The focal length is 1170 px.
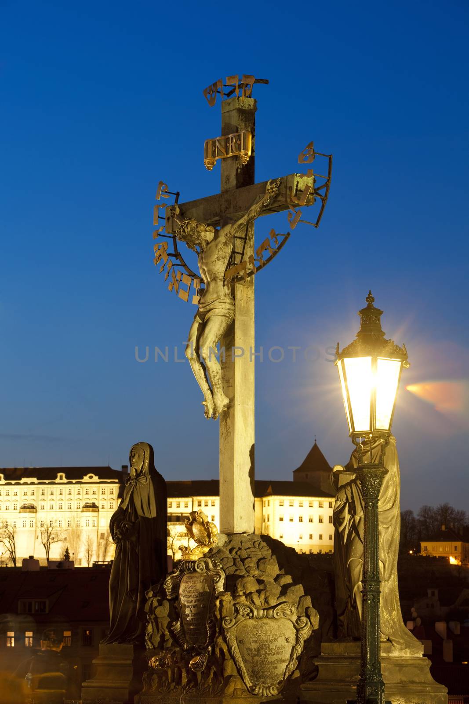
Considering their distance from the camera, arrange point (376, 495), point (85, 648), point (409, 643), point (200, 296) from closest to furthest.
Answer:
1. point (376, 495)
2. point (409, 643)
3. point (200, 296)
4. point (85, 648)

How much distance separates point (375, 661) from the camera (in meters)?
8.84

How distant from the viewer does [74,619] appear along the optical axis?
35.7m

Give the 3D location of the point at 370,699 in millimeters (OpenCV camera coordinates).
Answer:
(1002, 2562, 8664)

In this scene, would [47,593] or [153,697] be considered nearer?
[153,697]

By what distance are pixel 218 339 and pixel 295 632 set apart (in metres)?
3.85

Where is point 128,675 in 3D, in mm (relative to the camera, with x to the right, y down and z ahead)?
(-1304, 3974, 14461)

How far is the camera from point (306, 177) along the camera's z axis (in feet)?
48.0

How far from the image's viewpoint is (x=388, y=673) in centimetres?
1231

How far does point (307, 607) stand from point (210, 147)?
20.6 ft

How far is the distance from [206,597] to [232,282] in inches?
158

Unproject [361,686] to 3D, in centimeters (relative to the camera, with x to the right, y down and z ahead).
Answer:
(95, 250, 879)

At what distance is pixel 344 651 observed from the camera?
1255cm

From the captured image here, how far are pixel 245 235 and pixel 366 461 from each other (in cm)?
450

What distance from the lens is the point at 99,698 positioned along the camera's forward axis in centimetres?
1438

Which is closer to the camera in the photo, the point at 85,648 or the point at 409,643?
the point at 409,643

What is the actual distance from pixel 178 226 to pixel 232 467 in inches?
133

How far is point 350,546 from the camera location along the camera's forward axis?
496 inches

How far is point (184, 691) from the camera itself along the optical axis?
13133 millimetres

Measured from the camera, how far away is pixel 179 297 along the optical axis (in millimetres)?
15422

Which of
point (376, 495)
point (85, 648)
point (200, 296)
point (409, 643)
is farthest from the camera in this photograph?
point (85, 648)

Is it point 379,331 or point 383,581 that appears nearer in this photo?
point 379,331

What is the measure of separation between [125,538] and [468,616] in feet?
128
